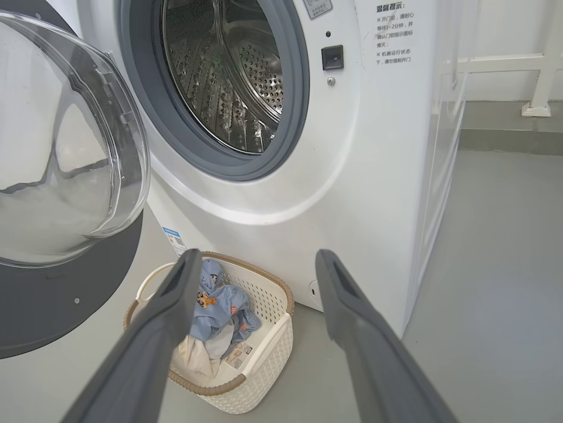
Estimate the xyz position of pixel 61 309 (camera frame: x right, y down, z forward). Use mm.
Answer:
(-249, 112, 300)

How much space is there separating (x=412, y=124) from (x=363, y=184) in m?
0.084

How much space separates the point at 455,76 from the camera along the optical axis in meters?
0.356

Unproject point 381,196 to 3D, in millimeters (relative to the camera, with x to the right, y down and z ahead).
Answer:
(110, -16, 334)

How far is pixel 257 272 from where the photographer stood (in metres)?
0.516

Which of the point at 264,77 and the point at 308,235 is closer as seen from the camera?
the point at 308,235

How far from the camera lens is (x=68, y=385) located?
517 mm

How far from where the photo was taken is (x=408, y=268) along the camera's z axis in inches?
14.85

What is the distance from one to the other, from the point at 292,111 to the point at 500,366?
1.560 ft

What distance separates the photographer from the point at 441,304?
54.3cm

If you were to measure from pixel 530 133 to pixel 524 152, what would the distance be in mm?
54

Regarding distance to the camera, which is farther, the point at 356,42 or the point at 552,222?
the point at 552,222

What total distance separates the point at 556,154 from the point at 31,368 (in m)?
1.394

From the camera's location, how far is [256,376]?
38.2cm

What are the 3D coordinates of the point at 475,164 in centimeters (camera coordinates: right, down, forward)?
(54.7, -13.2, 86.8)

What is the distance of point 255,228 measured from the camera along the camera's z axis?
1.612 feet

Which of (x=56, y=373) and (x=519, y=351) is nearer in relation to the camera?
(x=519, y=351)

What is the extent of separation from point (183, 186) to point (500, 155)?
882 mm

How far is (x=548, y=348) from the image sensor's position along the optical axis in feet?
1.498

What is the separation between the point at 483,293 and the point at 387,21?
514 millimetres

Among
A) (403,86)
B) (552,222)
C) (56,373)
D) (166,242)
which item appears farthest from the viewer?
(166,242)

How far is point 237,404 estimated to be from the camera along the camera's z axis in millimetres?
389

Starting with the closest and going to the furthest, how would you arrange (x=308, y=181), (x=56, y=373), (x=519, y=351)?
(x=308, y=181), (x=519, y=351), (x=56, y=373)
